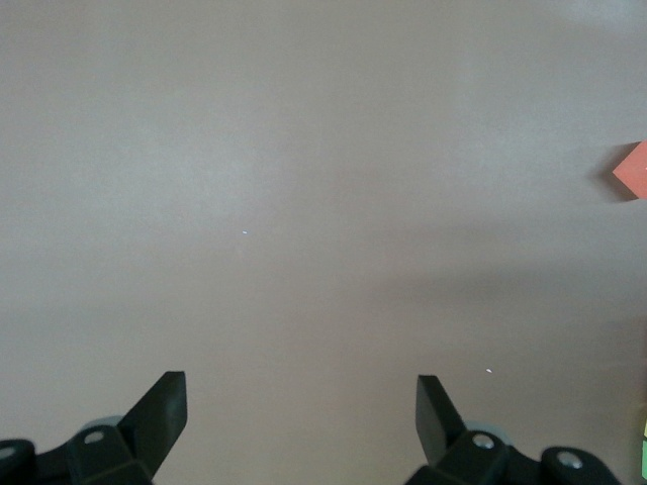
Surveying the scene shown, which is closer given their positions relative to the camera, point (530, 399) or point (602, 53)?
point (602, 53)

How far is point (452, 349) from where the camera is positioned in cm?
61.2

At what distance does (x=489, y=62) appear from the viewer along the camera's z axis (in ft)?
1.833

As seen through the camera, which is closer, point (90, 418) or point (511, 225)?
point (511, 225)

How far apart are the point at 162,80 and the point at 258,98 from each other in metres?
0.143

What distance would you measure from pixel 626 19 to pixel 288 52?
0.478m

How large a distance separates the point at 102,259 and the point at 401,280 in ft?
1.518

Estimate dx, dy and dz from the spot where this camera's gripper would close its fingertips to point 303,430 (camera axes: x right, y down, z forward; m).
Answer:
(-0.027, 0.236, 0.468)

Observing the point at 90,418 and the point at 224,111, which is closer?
the point at 224,111

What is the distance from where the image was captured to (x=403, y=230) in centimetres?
59.0

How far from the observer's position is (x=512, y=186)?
0.580m

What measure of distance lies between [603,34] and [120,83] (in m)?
0.697

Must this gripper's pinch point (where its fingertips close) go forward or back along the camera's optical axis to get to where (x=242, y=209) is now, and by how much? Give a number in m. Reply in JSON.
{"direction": "forward", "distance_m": 0.425}

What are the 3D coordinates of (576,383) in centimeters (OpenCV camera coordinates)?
(39.7, 21.7, 61.6)

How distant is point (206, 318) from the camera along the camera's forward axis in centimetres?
61.2

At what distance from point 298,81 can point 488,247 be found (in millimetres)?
374

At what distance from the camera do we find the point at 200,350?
618 mm

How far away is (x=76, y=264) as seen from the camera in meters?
0.604

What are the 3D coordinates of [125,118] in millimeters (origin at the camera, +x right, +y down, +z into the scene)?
(-297, -190, 575)

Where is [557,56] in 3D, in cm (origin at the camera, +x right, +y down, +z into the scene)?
(33.1, -27.4, 55.7)

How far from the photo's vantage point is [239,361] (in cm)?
61.9

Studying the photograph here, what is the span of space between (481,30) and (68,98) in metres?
0.609

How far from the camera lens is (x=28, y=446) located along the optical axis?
10.1 centimetres

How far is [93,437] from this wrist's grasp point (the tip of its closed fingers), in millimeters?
80

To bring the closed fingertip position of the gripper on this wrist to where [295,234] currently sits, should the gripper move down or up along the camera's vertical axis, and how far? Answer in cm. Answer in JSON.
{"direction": "up", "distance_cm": 8.0}
